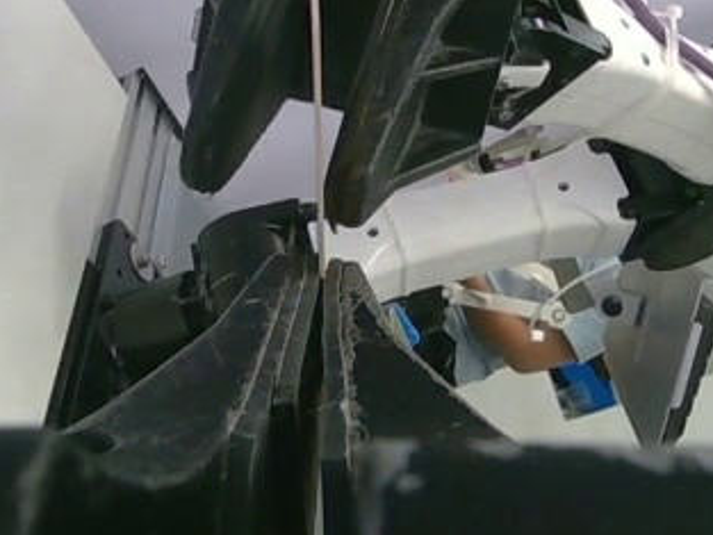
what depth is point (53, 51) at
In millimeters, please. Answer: 639
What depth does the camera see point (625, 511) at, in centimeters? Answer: 3.3
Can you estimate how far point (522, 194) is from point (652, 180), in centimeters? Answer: 7.7
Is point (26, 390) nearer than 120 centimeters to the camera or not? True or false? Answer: true
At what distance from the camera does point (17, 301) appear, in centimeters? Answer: 49.5
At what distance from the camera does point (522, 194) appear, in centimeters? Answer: 53.4
